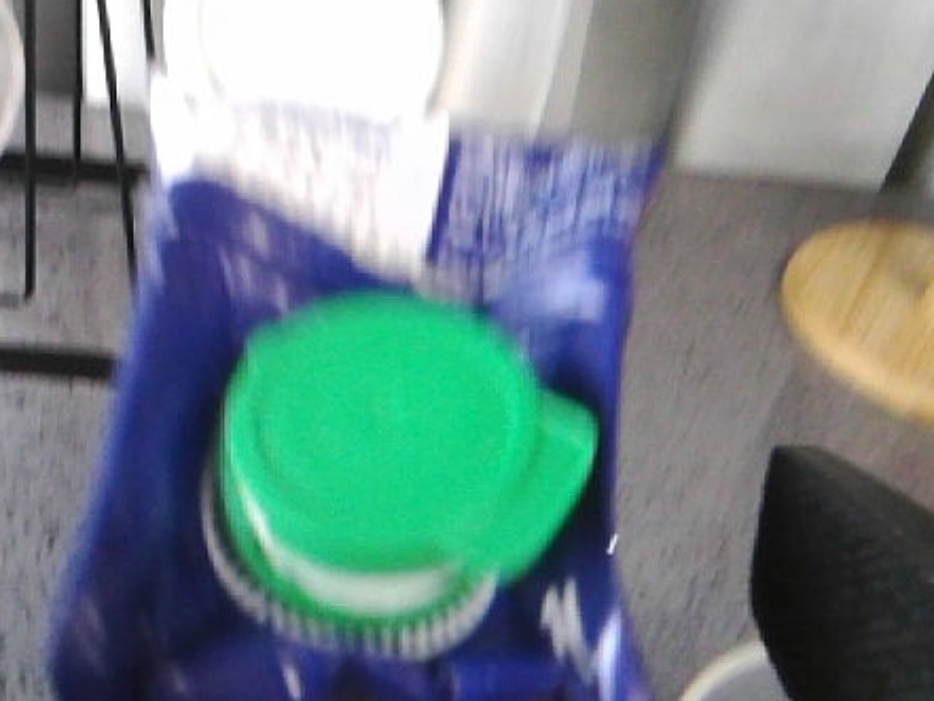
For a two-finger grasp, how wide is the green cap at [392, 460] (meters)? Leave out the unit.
0.034
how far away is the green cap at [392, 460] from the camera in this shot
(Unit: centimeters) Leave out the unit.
9.8
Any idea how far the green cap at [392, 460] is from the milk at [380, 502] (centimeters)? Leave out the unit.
0.4
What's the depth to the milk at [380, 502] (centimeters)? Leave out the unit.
9.5
